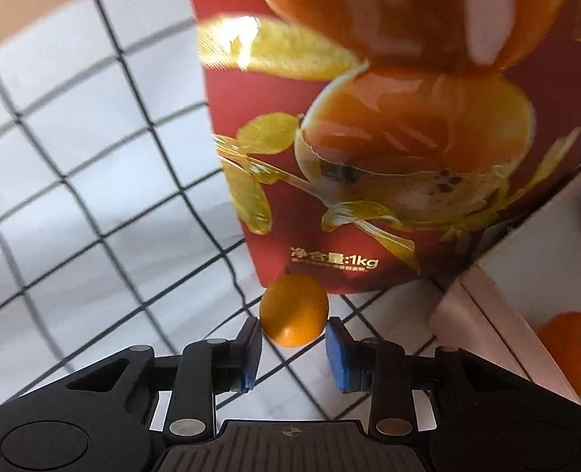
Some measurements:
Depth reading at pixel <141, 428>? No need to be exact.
57 mm
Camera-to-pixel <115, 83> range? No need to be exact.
119 mm
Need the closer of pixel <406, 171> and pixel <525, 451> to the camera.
Pixel <525, 451>
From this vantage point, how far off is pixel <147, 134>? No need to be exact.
144 mm
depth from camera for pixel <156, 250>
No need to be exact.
160 mm
